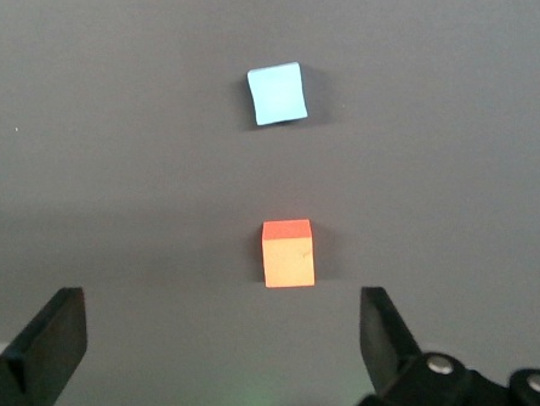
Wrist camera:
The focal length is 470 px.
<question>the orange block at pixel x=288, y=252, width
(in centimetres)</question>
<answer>5.9 cm wide.</answer>
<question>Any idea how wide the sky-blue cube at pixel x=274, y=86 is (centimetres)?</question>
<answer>Just about 5.7 cm.</answer>
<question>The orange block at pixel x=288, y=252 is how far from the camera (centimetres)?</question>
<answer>I'd say 57.2 cm.</answer>
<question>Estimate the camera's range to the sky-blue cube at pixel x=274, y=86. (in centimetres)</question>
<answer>Maybe 54.1 cm.</answer>
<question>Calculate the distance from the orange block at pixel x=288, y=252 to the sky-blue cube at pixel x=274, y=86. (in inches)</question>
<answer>I get 7.9 in.</answer>
